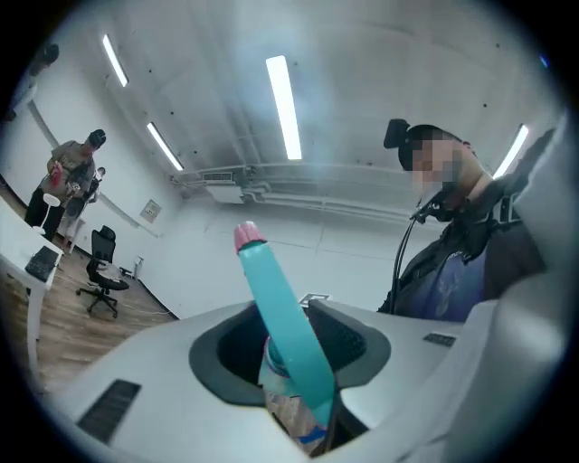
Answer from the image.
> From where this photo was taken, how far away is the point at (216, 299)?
roughly 226.6 centimeters
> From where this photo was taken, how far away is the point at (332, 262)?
roughly 232.4 centimeters
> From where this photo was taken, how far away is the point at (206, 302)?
roughly 225.5 centimeters
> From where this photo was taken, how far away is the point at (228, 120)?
roughly 192.2 centimeters
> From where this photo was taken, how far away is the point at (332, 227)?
roughly 268.7 centimeters
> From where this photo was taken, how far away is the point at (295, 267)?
roughly 239.5 centimeters
